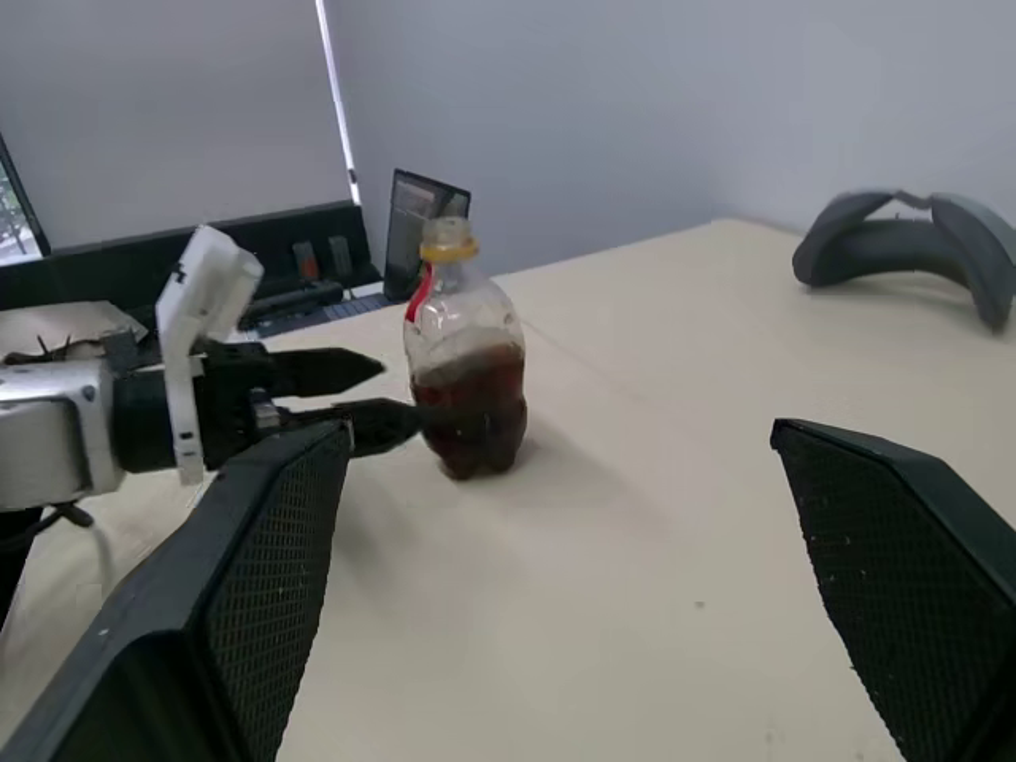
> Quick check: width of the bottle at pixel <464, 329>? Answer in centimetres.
6.6cm
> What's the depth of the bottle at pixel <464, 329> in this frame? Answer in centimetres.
33.6cm
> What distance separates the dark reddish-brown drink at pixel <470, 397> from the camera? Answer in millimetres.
348mm
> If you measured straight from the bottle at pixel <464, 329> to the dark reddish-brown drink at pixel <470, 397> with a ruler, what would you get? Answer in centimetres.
3.9cm
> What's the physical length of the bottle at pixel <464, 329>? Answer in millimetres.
147mm
